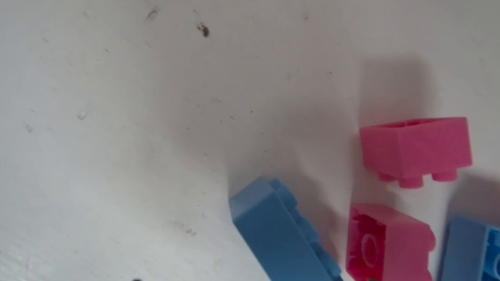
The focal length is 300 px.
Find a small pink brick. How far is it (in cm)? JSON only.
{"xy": [389, 240], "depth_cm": 11.7}
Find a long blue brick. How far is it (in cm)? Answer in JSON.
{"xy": [281, 236], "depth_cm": 11.1}
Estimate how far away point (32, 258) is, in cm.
12.8
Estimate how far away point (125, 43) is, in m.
0.134
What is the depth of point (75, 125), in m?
0.131
